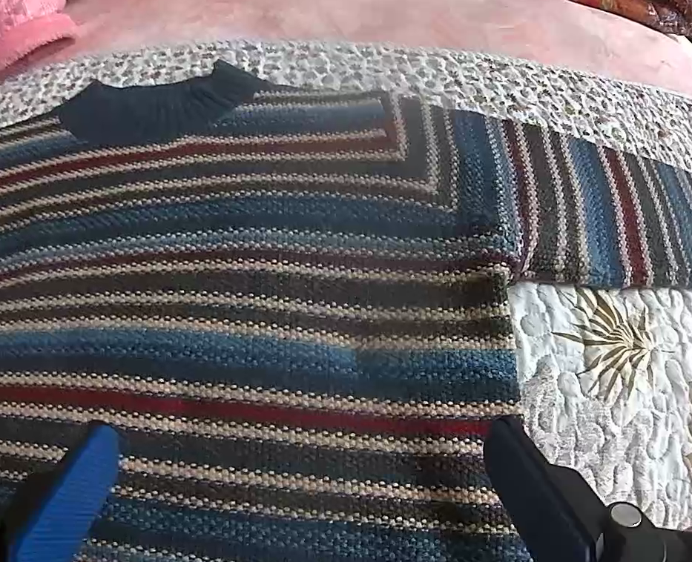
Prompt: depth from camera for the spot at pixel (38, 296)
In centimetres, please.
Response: 26 centimetres

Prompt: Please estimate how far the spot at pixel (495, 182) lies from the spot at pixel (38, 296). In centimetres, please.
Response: 34 centimetres

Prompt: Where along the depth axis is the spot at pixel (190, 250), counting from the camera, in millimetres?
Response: 289 millimetres

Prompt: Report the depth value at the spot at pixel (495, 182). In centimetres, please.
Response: 32 centimetres

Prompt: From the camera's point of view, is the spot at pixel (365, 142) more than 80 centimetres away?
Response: nope

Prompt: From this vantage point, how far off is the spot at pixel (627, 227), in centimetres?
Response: 32 centimetres

